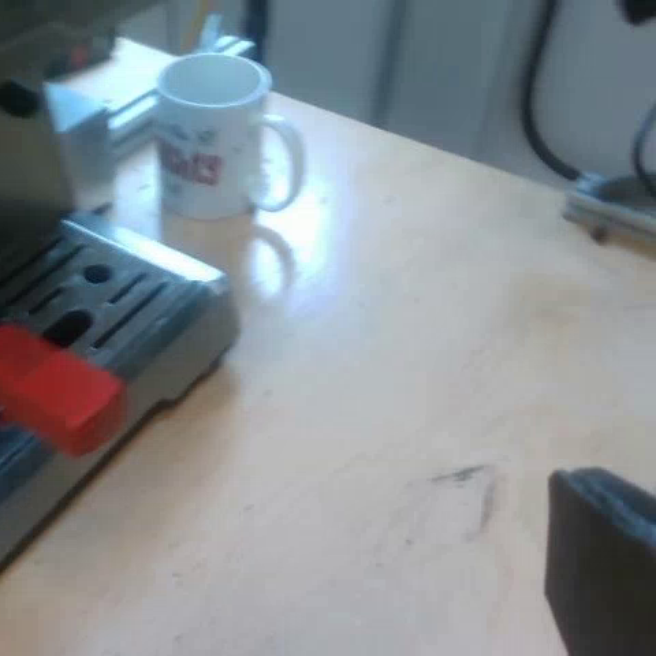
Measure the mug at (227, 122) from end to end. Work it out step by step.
True size ≈ 12.0 cm
Edge pixels: (221, 54), (236, 213)
Size in the image = √((236 - 221)² + (213 - 54)²) = 160 px
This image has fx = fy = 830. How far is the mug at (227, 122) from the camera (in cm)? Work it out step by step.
Distance from the camera = focal length × true size / size in the image = 830 × 12.0 / 160 = 62.2 cm
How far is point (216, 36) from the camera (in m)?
0.757
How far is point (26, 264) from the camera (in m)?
0.487
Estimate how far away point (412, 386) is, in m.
0.503
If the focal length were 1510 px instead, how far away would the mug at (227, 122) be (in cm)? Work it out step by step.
Distance from the camera = focal length × true size / size in the image = 1510 × 12.0 / 160 = 113.2 cm
